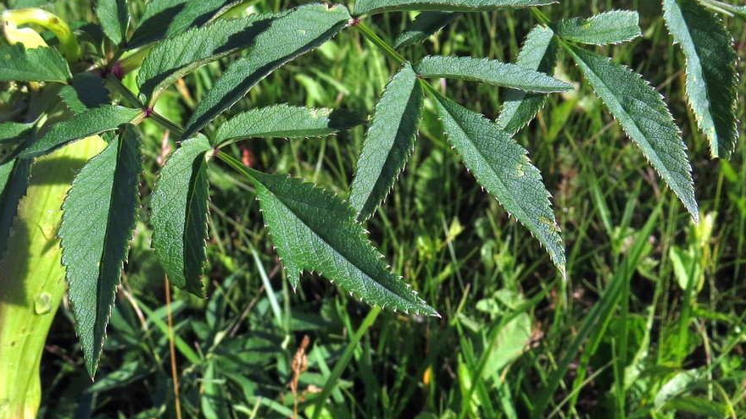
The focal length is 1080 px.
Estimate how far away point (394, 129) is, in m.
0.248
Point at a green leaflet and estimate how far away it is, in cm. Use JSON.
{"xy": [99, 235], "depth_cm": 23.7}
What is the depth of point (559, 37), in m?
0.270
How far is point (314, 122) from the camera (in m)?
0.248
